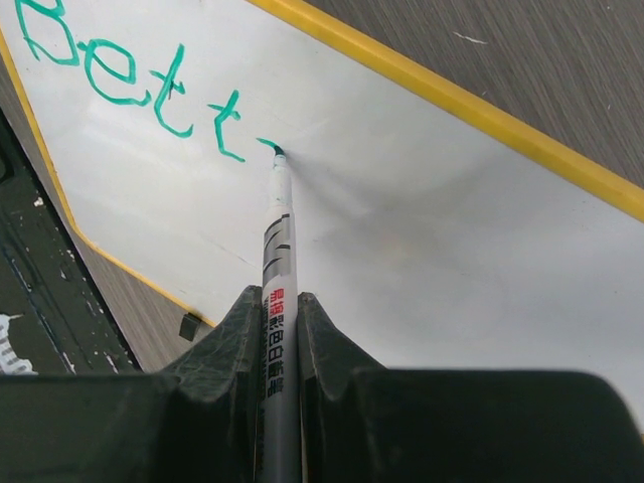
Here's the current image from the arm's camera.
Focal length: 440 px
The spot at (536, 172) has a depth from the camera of 12.6 centimeters.
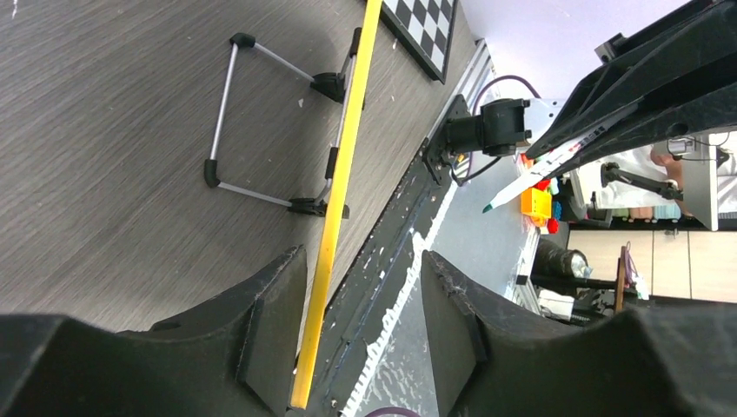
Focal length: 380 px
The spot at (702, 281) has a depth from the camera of 359.4 centimeters.
